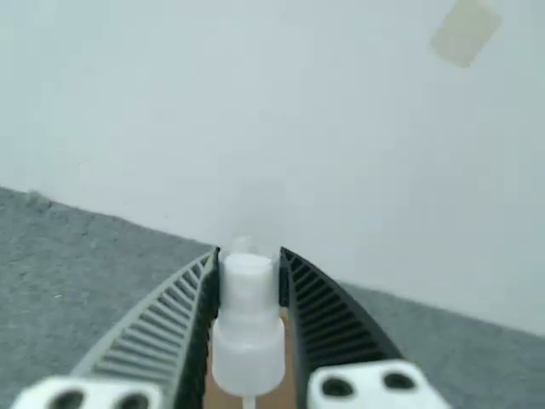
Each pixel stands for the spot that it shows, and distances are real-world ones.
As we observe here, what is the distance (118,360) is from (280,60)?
42.9 centimetres

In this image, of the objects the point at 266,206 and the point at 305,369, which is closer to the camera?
the point at 305,369

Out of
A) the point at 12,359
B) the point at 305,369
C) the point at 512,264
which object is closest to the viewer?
the point at 305,369

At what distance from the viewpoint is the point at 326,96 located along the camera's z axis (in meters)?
0.48

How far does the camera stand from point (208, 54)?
0.45 m

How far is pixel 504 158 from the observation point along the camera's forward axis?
0.53m

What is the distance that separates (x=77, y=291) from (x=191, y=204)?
215mm

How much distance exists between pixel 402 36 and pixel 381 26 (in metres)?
0.03

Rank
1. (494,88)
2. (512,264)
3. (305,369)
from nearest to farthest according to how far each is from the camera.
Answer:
(305,369), (494,88), (512,264)

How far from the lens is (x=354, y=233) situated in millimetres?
617

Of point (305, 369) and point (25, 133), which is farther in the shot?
point (25, 133)

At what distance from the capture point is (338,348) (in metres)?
0.09

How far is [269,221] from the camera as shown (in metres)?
0.61

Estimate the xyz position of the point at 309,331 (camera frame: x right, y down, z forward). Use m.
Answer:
(0.009, 0.029, 0.091)

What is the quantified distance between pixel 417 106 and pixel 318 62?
14.0 cm

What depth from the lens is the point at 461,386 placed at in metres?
0.54

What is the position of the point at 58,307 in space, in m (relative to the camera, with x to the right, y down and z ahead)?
(-0.218, 0.101, 0.395)

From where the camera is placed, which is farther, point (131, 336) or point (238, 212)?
point (238, 212)

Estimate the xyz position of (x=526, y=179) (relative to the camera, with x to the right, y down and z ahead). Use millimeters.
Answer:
(363, -42, 549)

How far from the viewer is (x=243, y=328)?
124mm

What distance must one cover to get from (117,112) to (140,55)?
8.7 centimetres

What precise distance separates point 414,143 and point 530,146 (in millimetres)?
157

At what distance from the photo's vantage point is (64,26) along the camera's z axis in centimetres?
43.6
